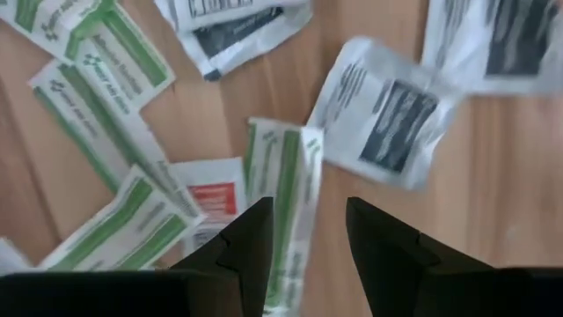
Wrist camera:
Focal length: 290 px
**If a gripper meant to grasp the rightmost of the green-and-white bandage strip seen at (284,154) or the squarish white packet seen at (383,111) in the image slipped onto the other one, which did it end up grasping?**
the green-and-white bandage strip

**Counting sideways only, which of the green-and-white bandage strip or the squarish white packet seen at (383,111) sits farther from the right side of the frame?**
the green-and-white bandage strip

